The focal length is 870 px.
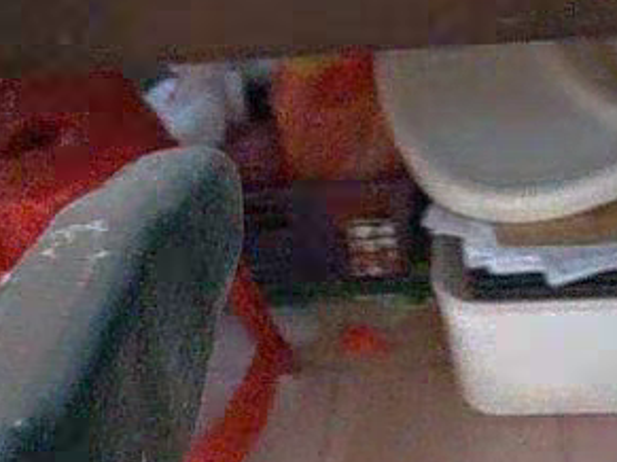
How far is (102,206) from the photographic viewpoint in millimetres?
83

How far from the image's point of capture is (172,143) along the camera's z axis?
0.845 m

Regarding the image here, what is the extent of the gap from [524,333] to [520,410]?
14.0 centimetres

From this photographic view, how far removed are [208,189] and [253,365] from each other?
87.2 cm

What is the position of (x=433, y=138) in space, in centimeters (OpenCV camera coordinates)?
(13.4, -9.8, 91.4)

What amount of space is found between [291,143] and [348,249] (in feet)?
0.540

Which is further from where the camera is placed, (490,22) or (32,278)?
(490,22)

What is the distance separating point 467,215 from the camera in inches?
33.56

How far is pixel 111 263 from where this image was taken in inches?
2.91

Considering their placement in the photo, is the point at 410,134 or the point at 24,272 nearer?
the point at 24,272

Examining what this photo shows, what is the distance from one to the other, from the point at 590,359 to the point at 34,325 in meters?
0.879

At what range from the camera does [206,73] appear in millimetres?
1066

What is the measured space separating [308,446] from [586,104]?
492mm

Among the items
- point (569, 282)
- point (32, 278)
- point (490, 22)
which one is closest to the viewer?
point (32, 278)

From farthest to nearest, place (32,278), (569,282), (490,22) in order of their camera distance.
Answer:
(569,282), (490,22), (32,278)

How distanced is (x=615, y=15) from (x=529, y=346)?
1.694ft

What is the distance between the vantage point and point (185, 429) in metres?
0.088

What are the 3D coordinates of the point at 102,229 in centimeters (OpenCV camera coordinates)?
(-1.7, 0.0, 7.8)

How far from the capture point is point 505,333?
0.871 metres

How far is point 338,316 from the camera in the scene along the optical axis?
1147mm

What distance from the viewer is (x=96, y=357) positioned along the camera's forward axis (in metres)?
0.067

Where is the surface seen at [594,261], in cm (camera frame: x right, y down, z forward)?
(27.2, 3.0, 80.2)

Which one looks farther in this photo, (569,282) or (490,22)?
(569,282)
